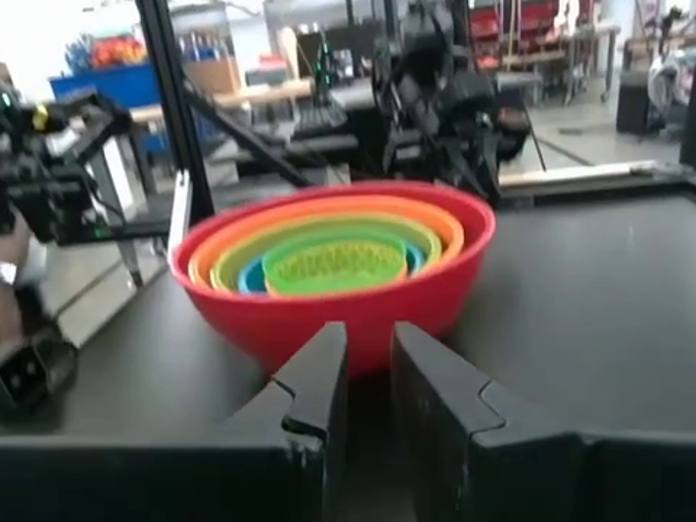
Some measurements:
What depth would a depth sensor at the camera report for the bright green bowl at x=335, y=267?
0.469 m
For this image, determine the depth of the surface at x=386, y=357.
0.355 m
